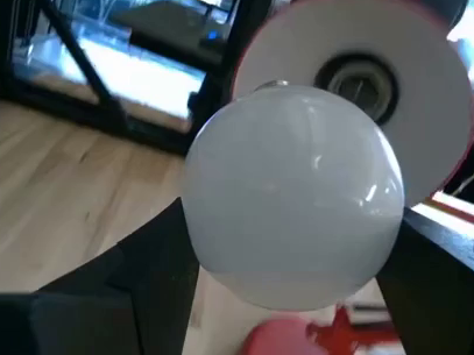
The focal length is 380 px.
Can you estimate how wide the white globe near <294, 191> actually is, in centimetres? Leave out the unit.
5.1
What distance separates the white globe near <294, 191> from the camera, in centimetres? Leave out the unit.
7.9
